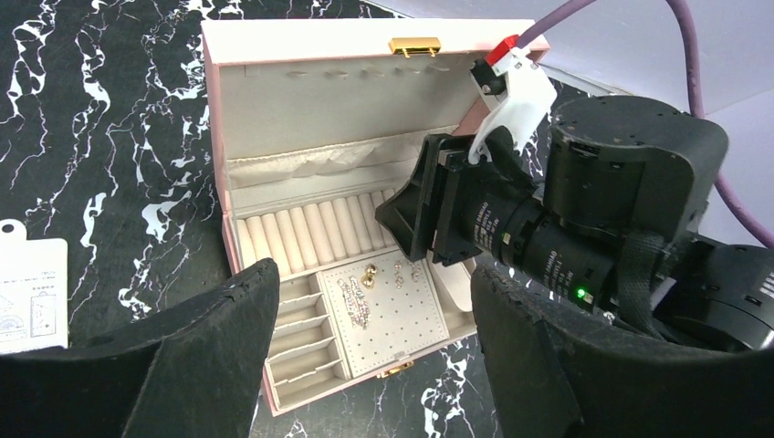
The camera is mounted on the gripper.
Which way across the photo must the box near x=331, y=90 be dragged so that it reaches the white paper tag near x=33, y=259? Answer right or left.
Left.

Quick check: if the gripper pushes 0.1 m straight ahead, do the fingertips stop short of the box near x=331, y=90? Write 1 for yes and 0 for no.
1

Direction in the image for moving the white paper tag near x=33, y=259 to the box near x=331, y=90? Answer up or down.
Up.

